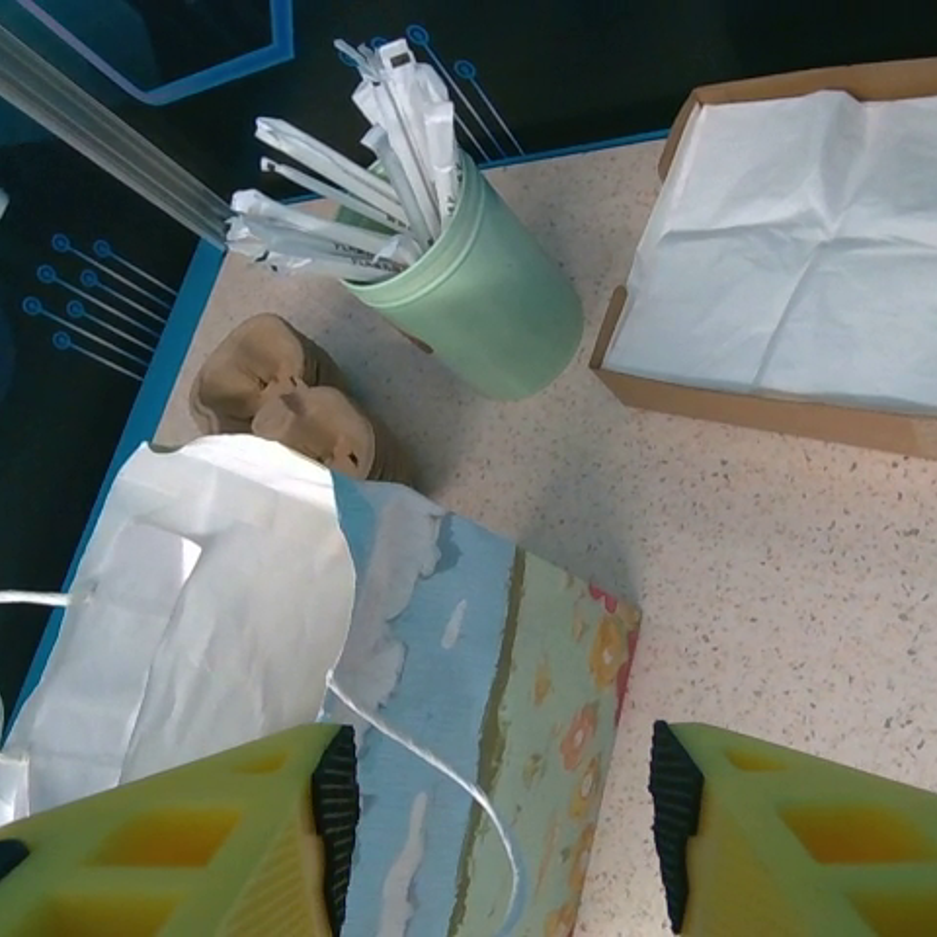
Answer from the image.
<question>what's the x/y/z offset of the brown cardboard carrier from the fingertips in m? camera axes: x right, y up, z forward</question>
<answer>(0.216, 0.053, 0.280)</answer>
<question>Find the displacement vector from the gripper fingertips to the mint-green cup, in m, with components along the camera axes, x right, y up, z forward.</question>
<answer>(-0.005, 0.144, 0.375)</answer>
